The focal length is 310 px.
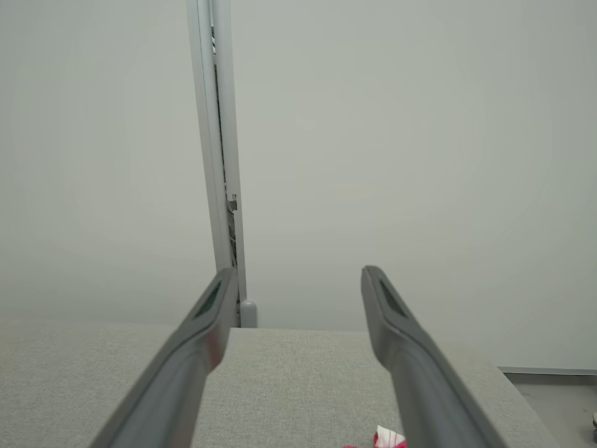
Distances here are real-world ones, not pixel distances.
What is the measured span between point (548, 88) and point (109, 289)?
1007 mm

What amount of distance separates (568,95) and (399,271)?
1.523 feet

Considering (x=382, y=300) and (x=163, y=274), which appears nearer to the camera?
(x=382, y=300)

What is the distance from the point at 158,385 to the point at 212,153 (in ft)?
1.947

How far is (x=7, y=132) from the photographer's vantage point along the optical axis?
587 mm

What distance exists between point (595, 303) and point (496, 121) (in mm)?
522

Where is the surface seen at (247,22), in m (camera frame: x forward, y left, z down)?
(0.533, 0.091, -0.357)

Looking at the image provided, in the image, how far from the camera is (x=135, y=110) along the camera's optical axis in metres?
0.578

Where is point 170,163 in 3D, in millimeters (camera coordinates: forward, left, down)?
(615, 259, -121)

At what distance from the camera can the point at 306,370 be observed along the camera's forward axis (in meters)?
0.366

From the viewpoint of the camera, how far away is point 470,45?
534 millimetres

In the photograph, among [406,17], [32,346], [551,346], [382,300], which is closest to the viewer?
[382,300]

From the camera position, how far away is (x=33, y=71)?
1.803 ft

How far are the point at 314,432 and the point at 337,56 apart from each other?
0.566 meters

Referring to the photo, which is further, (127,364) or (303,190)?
(303,190)

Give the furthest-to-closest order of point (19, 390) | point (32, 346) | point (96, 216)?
point (96, 216) → point (32, 346) → point (19, 390)

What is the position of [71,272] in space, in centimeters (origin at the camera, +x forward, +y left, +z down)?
(69.9, 53.0, 11.3)

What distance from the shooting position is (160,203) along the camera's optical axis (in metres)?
0.644

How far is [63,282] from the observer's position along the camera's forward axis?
2.323 ft

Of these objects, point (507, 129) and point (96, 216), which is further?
point (96, 216)

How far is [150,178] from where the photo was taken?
0.624 metres

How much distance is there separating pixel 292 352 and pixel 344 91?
45.7 cm

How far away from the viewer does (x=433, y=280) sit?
70.3 cm
